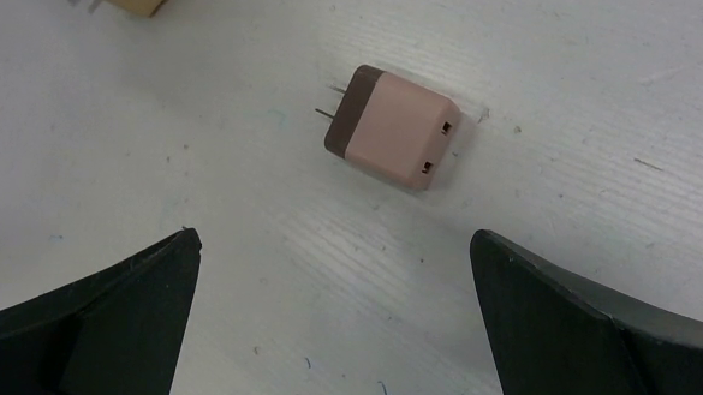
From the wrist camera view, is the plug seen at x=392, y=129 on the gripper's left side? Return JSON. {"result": false}
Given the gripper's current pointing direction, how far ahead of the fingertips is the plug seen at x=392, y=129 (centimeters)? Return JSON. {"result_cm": 5.8}
